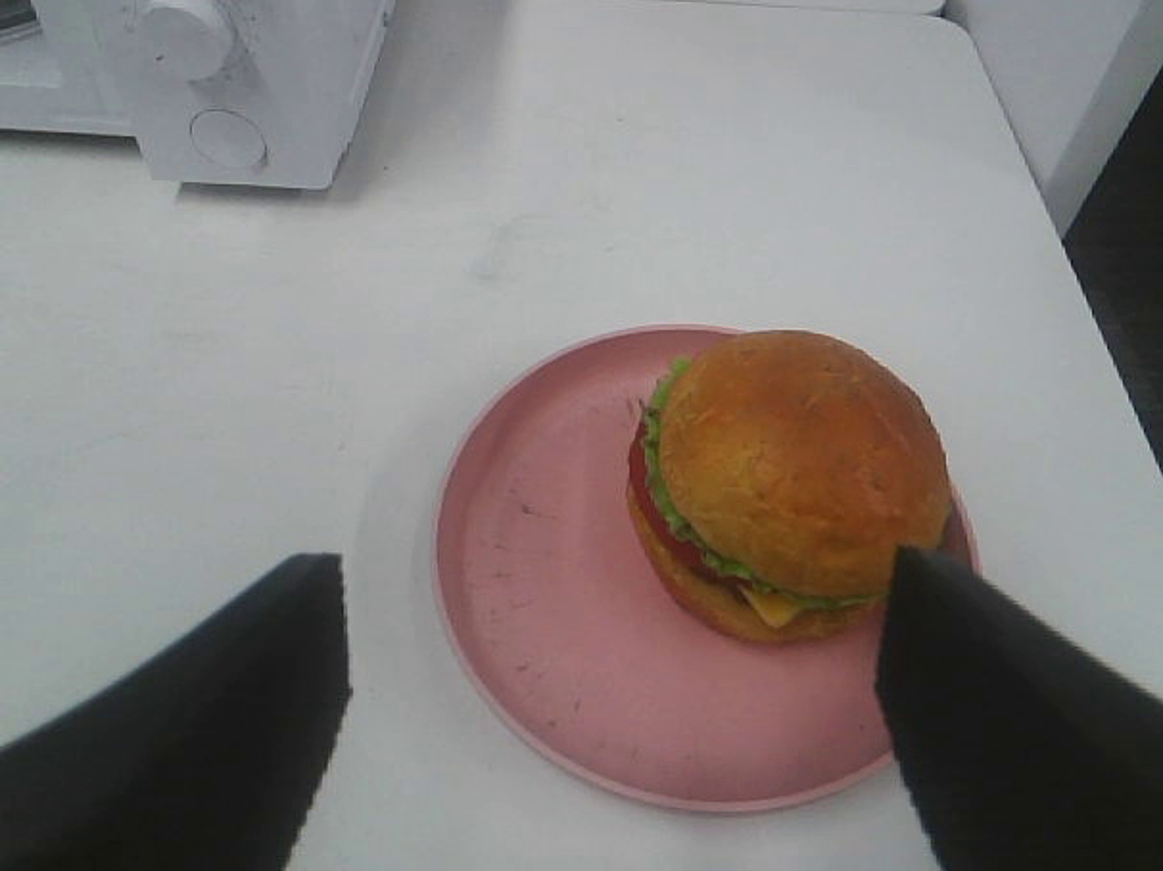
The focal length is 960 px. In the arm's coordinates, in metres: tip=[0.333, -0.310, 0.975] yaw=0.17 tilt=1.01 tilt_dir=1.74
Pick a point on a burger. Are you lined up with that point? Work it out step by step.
Burger: pixel (791, 478)
Spot straight below the gripper: below the image
Error right in the image ≈ 0.062 m
Error up in the image ≈ 0.111 m
Image right, in the arm's axes = (cos(yaw), sin(yaw)) = (cos(0.17), sin(0.17)) = (0.986, 0.169)
Image up, in the arm's axes = (-sin(yaw), cos(yaw)) = (-0.169, 0.986)
Move = error right × image right + error up × image up = 0.062 × (0.986, 0.169) + 0.111 × (-0.169, 0.986) = (0.042, 0.120) m
Target = tip + move = (0.333, -0.310) + (0.042, 0.120) = (0.375, -0.190) m
Length of the move = √(0.042² + 0.120²) = 0.127 m
Lined up (within 0.02 m)? 0.127 ≥ 0.02, so no
